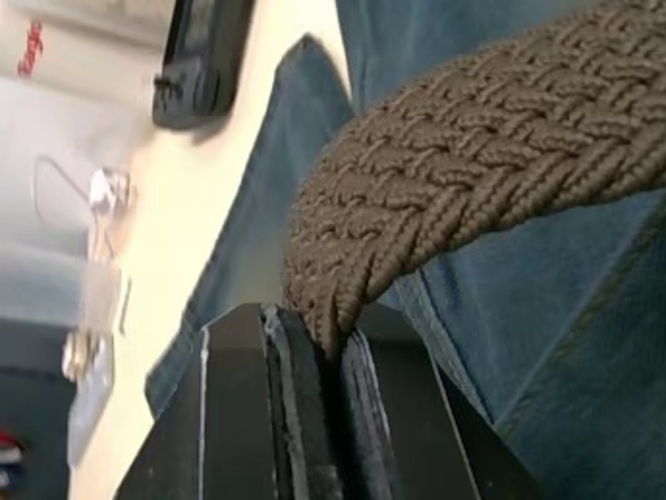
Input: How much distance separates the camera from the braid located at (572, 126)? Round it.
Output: 8 cm
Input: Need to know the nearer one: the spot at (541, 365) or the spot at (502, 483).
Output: the spot at (502, 483)
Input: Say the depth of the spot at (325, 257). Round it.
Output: 8 cm
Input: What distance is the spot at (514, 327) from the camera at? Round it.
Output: 20 cm
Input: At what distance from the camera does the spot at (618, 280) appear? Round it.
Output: 16 cm
